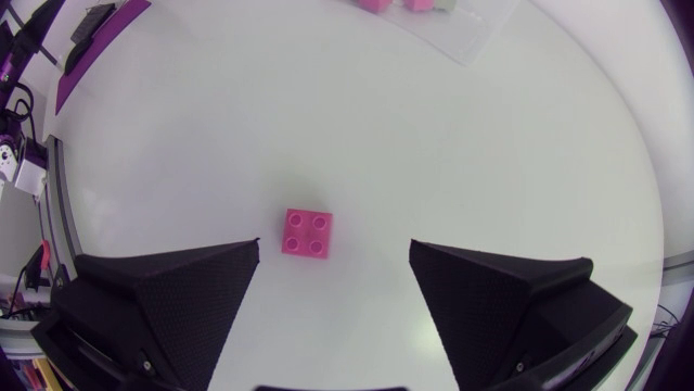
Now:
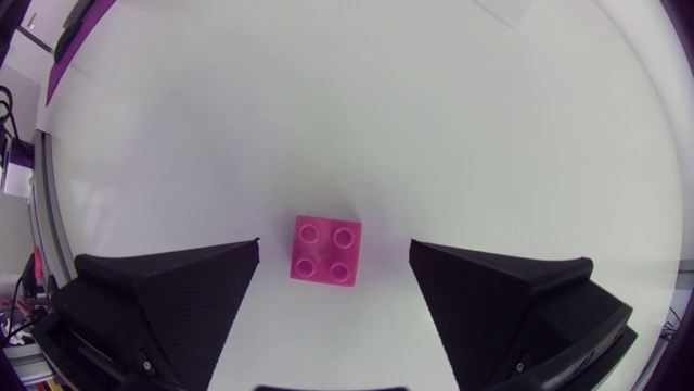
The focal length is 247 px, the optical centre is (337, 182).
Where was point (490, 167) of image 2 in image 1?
[433, 177]
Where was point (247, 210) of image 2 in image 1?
[251, 208]
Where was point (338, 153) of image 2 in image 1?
[318, 168]
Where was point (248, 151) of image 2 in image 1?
[253, 166]
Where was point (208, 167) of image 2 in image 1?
[221, 177]
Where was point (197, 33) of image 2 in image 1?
[211, 70]
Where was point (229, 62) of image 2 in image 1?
[238, 98]
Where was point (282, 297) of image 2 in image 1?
[274, 273]
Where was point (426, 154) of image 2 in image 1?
[382, 169]
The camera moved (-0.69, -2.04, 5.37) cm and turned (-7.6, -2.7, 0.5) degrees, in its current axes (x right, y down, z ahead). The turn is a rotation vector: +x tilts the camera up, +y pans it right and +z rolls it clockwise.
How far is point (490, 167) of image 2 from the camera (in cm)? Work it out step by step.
Match in image 1: (433, 177)
Lens distortion: too large to triangulate
Estimated depth: about 13.1 cm
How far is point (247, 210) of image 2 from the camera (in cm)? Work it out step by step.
Match in image 1: (251, 208)
Lens distortion: small
Without the rotation = (251, 208) rotated by (7.6, 2.7, -0.5) degrees = (264, 176)
Disparity in y = 176 - 210 = -34 px
Pixels from centre = 176 - 182 = -6 px
Depth = (focal length * move down - pixels from centre * move ahead) / disparity = (247 * (-2.04) - (-6) * 5.37) / (-34) = (-503.88 - (-32.22)) / (-34) = -471.66 / (-34) = 13.9 cm
